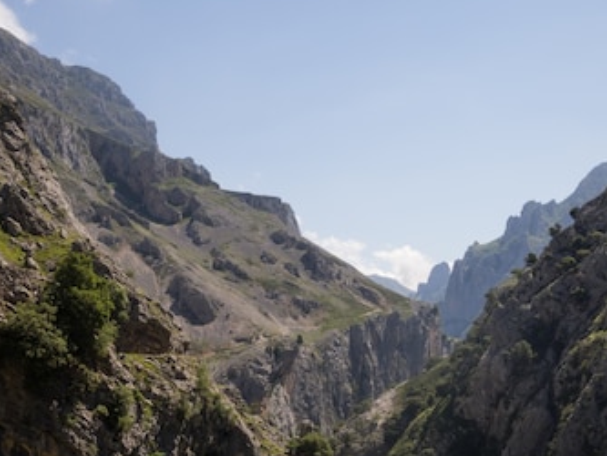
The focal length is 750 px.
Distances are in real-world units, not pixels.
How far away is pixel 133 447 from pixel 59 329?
7.94m

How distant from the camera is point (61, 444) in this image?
121 ft

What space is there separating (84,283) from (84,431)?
879 cm

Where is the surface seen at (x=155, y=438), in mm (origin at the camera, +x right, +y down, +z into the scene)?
(-12469, 17781, 62816)

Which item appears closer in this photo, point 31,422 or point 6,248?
point 31,422

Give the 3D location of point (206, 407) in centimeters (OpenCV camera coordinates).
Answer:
(-941, 1748, 7240)

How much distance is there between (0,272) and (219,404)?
1510 inches

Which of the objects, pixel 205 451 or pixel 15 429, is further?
pixel 205 451

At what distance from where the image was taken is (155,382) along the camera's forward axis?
6588 centimetres

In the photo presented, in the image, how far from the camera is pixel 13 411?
36482mm

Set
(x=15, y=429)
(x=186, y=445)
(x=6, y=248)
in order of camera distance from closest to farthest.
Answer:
1. (x=15, y=429)
2. (x=6, y=248)
3. (x=186, y=445)

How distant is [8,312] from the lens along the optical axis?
38.2m

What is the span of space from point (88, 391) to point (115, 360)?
17.5 feet

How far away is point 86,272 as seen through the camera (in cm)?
4343

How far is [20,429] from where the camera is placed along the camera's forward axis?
36349 mm

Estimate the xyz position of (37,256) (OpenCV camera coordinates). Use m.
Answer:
(-22.04, 2.36, 61.78)

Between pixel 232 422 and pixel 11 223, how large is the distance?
28860 millimetres

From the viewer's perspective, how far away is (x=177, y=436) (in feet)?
219

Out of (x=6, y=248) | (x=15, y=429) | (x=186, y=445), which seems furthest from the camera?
(x=186, y=445)

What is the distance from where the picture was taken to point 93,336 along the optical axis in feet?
133

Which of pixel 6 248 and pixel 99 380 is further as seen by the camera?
pixel 6 248

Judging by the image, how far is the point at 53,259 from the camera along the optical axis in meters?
62.7

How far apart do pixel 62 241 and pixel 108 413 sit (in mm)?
35900
